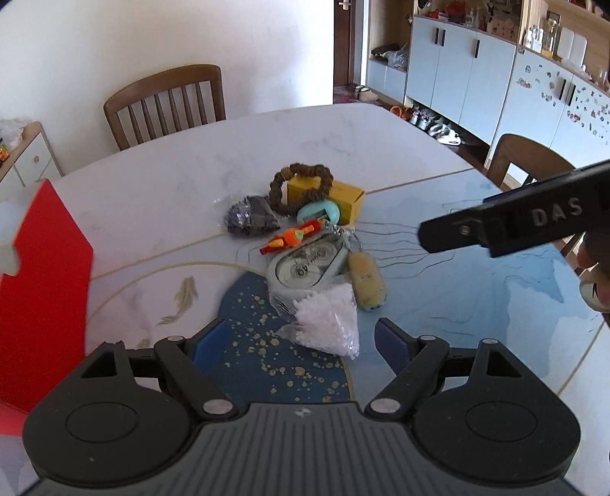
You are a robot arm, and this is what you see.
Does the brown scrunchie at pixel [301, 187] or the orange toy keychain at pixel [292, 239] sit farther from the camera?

The brown scrunchie.

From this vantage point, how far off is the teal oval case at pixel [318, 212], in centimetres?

25.0 cm.

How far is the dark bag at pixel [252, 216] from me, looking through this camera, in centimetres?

26.1 cm.

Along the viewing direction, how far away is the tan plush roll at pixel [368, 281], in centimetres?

21.7 cm.

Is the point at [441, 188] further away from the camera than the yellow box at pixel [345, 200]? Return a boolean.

True

